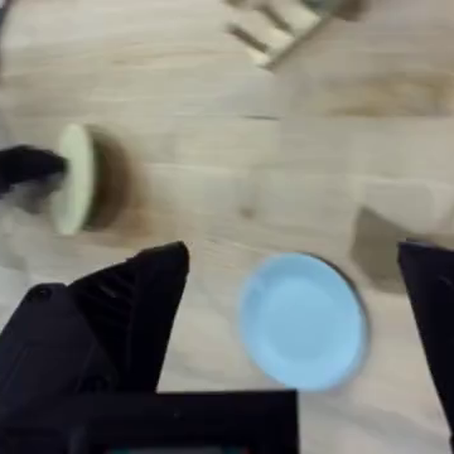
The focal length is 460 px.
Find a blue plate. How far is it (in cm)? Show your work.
Position in the image: (302, 319)
Edge pixels: (303, 252), (303, 390)
Size in the image = 390 - 252 = 138 px
True size ≈ 11.7 cm
Depth = focal length · true size / size in the image = 460 · 11.7 / 138 = 39.0 cm
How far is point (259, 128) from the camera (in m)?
0.405
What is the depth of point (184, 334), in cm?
45.3
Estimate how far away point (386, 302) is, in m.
0.365
